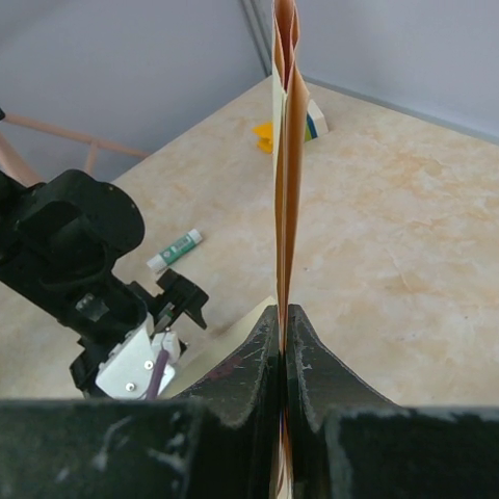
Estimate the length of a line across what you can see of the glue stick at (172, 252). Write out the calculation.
Physical size ≈ 7.8 cm
Endpoints: (151, 267), (199, 234)
Size in pixels = √((199 - 151)² + (267 - 234)²) = 58 px
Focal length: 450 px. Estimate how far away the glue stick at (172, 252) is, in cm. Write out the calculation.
Distance from the camera = focal length × physical size / size in pixels = 450 × 7.8 / 58 = 60.5 cm
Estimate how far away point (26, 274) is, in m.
0.34
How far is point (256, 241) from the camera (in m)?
0.60
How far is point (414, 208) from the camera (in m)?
0.56
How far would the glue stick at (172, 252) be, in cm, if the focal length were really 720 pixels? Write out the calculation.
Distance from the camera = focal length × physical size / size in pixels = 720 × 7.8 / 58 = 96.8 cm
